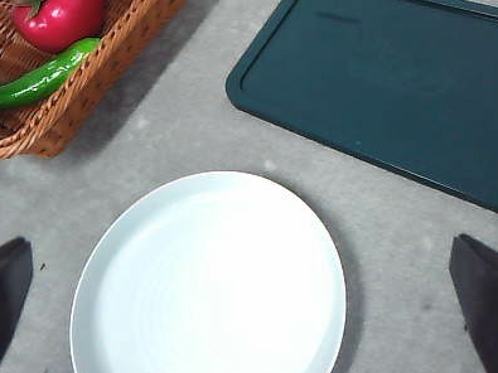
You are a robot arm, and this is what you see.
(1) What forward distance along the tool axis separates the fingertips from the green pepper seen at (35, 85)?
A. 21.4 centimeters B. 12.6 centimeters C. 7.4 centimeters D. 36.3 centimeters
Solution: D
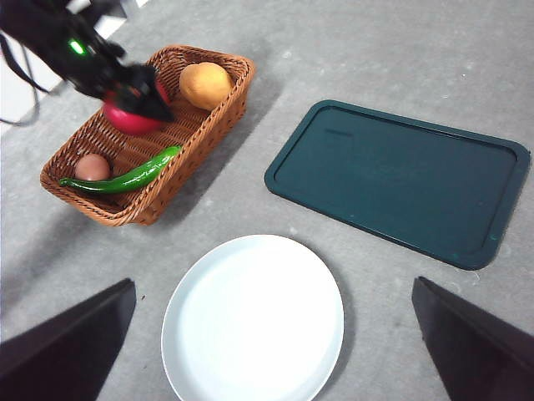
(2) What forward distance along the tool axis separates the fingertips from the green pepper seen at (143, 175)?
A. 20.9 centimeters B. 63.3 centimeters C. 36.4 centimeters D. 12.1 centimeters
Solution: C
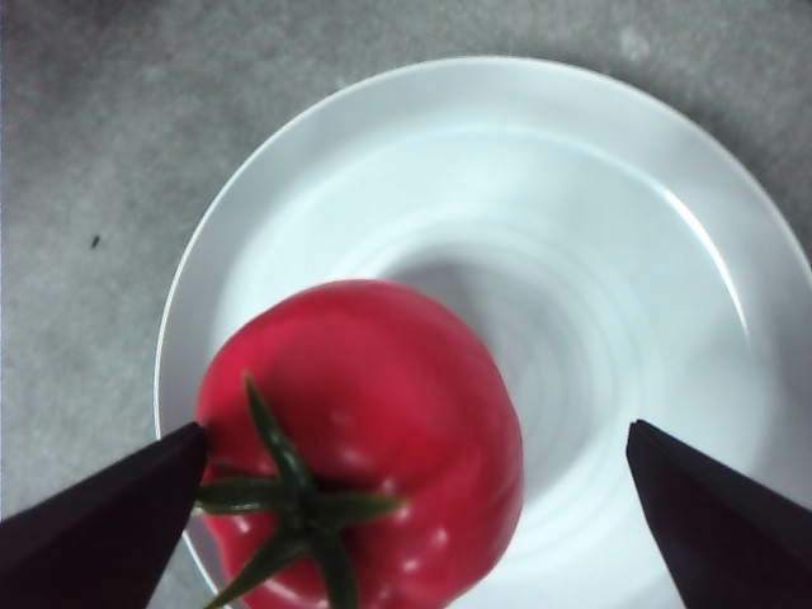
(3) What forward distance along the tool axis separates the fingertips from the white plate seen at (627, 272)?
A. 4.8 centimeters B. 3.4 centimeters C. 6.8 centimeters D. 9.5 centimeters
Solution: A
